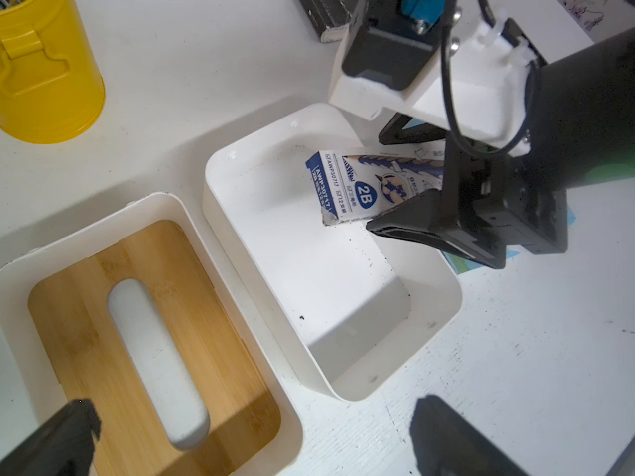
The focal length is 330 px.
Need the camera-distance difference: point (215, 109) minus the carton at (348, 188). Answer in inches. Around 2.7 inches.
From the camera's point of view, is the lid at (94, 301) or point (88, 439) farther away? The lid at (94, 301).
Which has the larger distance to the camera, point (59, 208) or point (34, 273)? Point (59, 208).
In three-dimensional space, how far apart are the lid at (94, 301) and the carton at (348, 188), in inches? Around 7.5 inches.
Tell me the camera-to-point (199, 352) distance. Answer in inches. Around 9.2 inches.
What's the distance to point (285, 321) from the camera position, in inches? Around 8.6 inches.
